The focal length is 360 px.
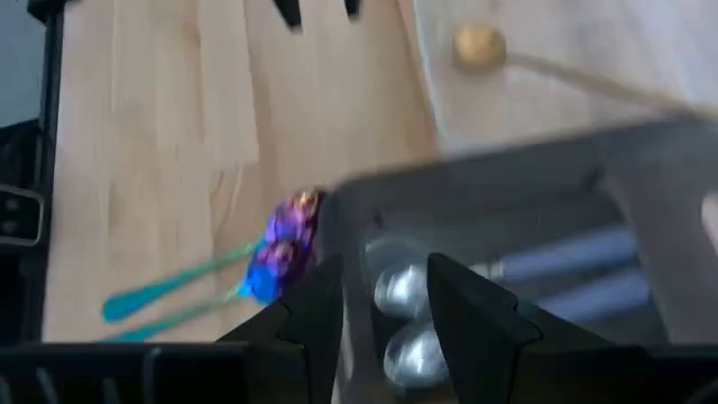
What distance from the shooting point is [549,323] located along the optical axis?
0.065 meters

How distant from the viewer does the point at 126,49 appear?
355mm

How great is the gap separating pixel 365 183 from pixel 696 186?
8.82 inches

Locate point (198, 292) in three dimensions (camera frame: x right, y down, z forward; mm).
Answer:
(-119, 67, 273)

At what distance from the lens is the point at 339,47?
0.315m

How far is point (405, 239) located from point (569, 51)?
19.7 centimetres

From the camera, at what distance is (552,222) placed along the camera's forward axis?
245 mm

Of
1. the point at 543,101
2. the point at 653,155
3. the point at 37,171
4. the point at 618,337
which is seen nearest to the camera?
the point at 653,155

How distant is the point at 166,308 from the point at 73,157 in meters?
0.175

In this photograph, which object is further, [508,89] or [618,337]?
[508,89]

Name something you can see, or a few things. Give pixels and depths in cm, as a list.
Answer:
- gold spoon (480,45): 28.2 cm

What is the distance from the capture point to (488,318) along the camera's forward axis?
70 mm

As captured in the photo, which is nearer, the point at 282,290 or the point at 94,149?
the point at 282,290

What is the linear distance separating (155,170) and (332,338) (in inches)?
11.40

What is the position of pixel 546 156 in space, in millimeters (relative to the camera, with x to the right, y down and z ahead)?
(105, -26, 199)

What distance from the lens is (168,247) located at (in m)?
0.287

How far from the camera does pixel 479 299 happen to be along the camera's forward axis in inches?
2.98

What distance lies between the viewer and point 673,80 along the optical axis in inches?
10.34
